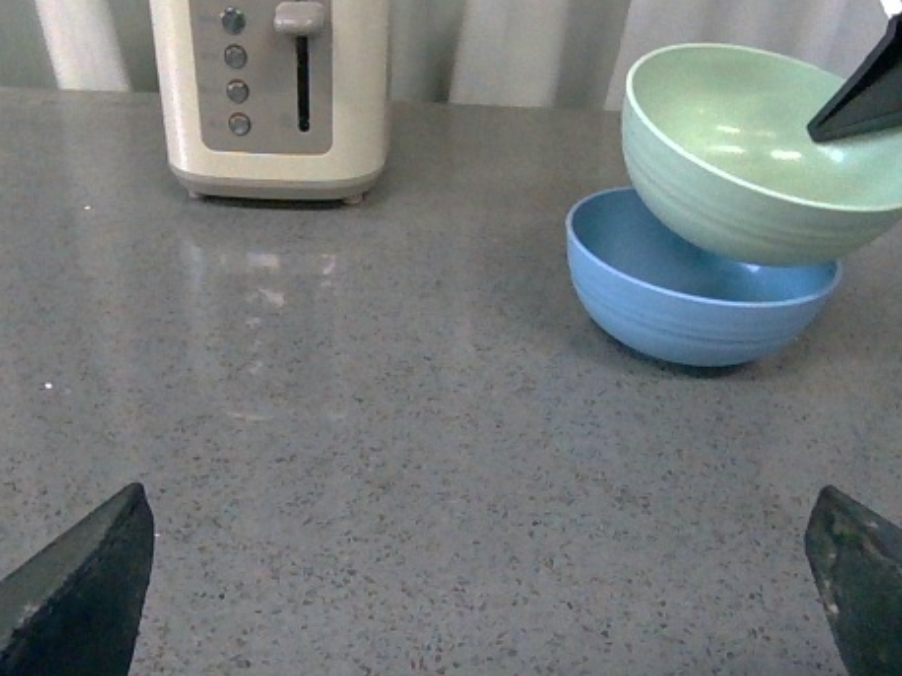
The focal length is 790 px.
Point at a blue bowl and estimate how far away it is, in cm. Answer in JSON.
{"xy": [678, 302], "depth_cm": 34.4}
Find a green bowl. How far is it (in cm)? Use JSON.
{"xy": [774, 217], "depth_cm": 32.1}
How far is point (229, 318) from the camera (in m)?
0.420
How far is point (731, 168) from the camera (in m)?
0.414
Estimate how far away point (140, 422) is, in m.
0.343
